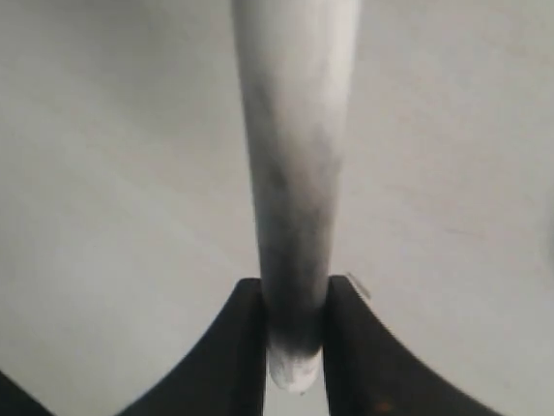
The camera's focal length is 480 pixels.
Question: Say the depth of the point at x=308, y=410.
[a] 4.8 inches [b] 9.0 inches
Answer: b

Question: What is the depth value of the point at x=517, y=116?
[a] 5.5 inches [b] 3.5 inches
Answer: a

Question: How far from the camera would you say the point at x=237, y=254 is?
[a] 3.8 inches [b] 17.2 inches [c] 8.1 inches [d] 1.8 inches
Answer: c

